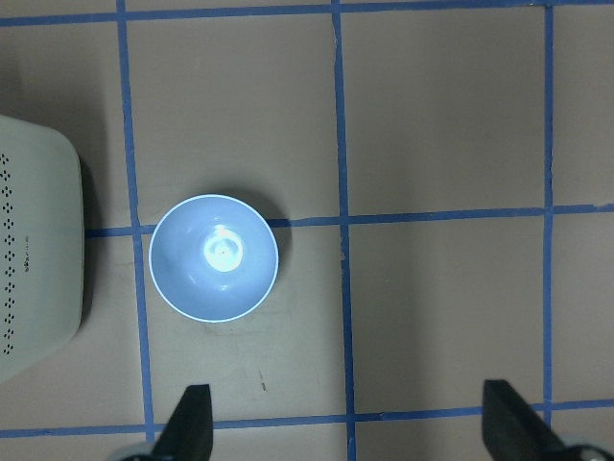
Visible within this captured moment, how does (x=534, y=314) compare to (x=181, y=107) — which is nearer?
(x=181, y=107)

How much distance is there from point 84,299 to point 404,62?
17.84 inches

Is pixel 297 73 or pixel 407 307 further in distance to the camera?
pixel 407 307

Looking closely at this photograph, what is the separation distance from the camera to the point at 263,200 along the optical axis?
51.5cm

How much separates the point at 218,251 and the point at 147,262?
8.5 cm

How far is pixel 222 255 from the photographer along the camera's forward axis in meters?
0.513

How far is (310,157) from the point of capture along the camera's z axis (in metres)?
0.509

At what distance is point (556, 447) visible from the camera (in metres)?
0.105

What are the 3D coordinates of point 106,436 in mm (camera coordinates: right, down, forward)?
(-250, 249, 537)

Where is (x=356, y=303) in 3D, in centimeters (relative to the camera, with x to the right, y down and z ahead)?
(4.9, 8.8, 52.9)

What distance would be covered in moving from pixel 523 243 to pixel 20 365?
53.1 cm

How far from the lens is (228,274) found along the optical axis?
1.690ft

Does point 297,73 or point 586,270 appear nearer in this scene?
point 297,73

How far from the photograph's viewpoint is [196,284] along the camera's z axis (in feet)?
1.649

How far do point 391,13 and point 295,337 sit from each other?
0.381m

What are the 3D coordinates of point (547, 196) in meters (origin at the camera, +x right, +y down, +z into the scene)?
(0.269, -0.038, 0.518)

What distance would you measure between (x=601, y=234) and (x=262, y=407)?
45.0cm

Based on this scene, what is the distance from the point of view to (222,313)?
480mm

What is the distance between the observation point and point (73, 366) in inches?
20.87

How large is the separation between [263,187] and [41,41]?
0.286 m

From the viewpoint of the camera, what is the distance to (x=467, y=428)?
54.6 cm
